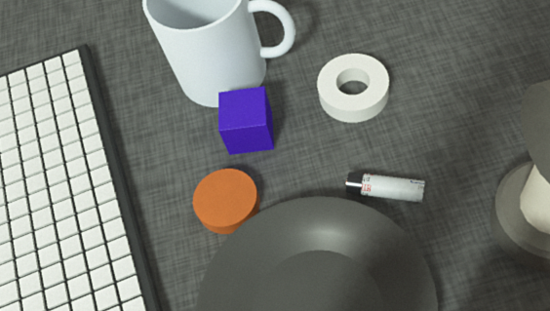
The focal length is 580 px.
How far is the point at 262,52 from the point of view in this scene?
56.1 centimetres

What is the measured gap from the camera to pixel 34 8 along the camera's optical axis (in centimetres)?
68.7

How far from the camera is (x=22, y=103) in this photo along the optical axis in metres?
0.592

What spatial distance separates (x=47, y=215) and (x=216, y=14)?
9.71 inches

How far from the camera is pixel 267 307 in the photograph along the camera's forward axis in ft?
1.503

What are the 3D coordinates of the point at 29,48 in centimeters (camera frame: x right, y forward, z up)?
(-26.6, 65.5, 11.6)

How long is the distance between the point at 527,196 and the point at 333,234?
6.05 inches

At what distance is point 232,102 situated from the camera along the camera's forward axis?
520mm

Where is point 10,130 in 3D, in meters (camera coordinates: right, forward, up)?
(-0.253, 0.577, 0.024)

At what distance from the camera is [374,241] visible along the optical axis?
1.513 ft

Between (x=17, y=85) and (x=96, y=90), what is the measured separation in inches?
3.36

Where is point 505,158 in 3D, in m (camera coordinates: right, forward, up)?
(0.202, 0.494, -0.002)

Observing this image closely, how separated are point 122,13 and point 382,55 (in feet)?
0.968

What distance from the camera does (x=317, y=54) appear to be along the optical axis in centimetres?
58.8

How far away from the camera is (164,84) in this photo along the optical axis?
59.9cm

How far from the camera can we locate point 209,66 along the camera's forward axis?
521mm

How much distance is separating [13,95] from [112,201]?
0.176 metres
